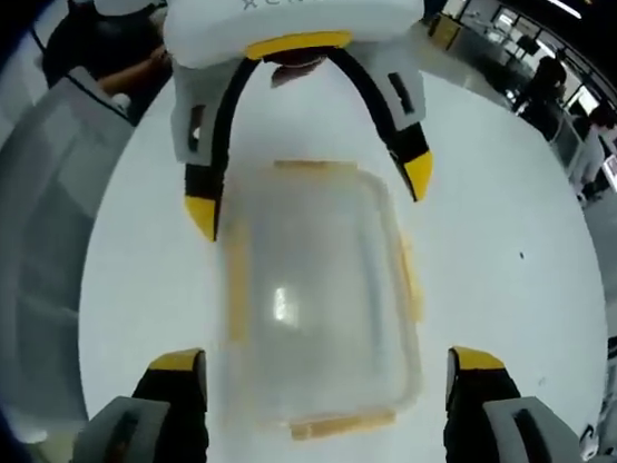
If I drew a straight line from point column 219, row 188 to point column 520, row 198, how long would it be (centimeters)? 48.0
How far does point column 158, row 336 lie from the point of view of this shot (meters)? 0.165
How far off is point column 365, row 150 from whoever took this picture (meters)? 0.281
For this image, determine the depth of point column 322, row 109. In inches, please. 12.1
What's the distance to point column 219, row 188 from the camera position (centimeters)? 13.2
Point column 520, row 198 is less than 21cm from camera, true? No.
